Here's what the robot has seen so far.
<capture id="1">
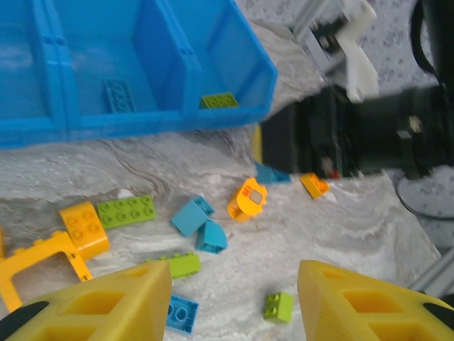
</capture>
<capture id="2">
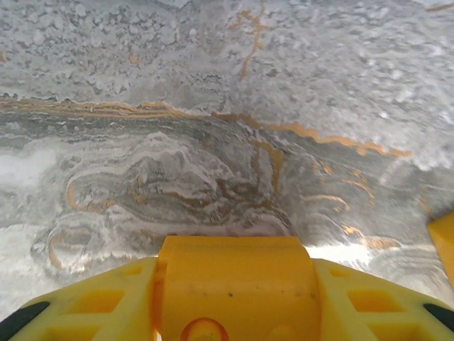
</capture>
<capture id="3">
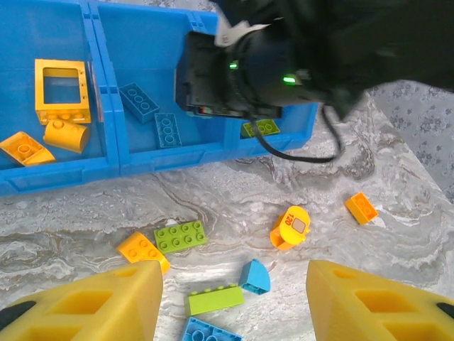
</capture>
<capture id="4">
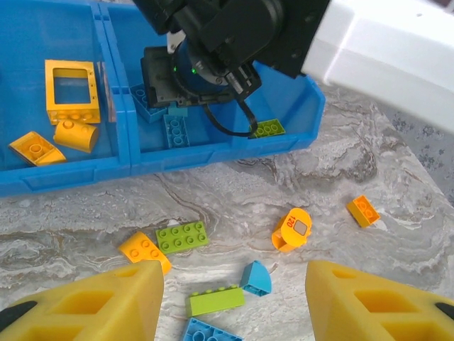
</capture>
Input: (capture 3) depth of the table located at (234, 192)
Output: It's roughly 0.43 meters from the lens.
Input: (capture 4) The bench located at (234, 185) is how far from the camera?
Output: Approximately 0.44 meters.
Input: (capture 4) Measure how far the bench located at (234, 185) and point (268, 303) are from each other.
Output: 0.17 meters
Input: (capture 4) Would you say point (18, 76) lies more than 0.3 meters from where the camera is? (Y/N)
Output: Y.
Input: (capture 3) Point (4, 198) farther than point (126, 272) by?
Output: It's 0.24 meters farther away.
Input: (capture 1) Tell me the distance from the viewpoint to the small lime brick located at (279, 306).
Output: Around 0.34 meters.
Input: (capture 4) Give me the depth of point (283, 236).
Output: Looks like 0.38 meters.
